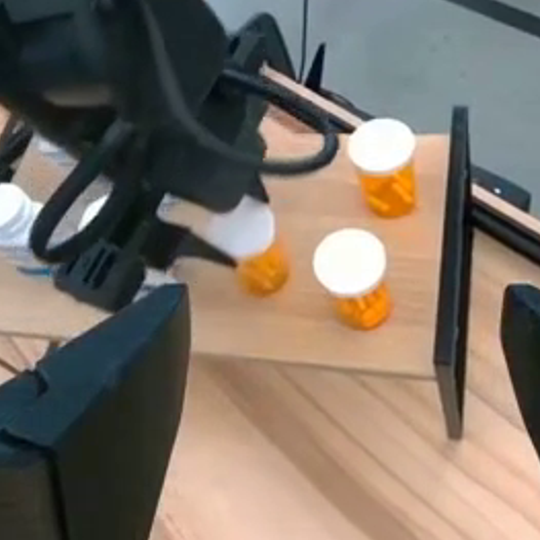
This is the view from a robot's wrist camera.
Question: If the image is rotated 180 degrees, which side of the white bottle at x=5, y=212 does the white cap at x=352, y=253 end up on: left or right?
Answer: left

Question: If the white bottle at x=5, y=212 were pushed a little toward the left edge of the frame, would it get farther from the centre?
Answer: yes

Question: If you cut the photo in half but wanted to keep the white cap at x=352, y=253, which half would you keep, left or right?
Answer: right

